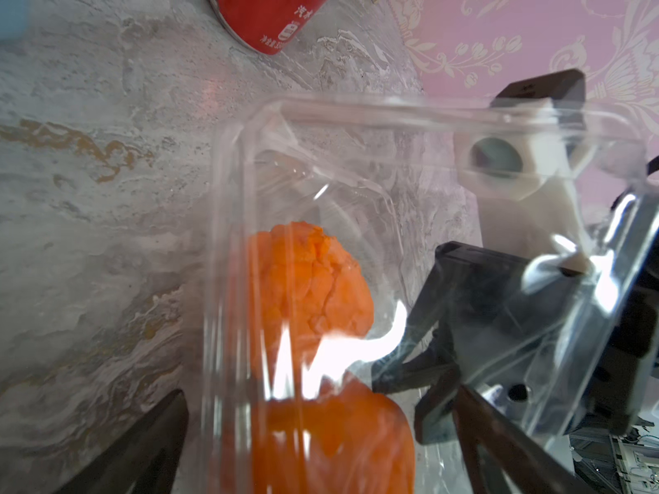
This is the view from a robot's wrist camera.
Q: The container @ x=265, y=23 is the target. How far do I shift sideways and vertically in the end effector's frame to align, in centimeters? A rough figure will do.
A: left by 4 centimeters; up by 12 centimeters
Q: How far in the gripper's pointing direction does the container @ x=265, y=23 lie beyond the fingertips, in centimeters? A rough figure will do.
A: 15 centimeters
